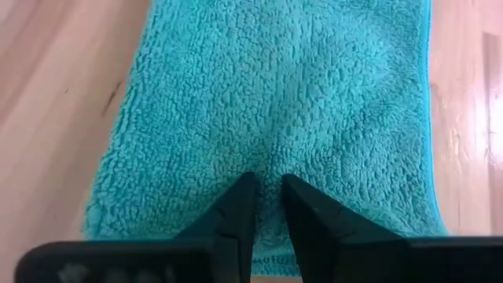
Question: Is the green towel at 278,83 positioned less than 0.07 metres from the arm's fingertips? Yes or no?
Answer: Yes.

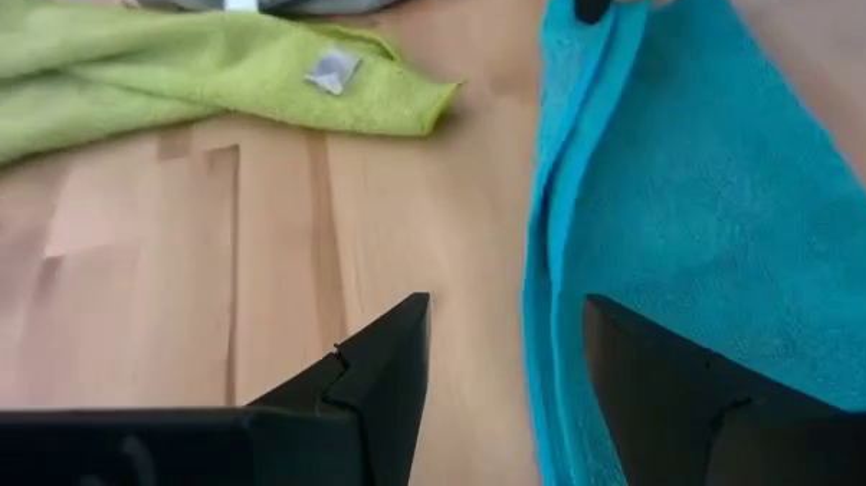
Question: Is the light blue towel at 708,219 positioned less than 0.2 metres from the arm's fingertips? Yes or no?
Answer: Yes.

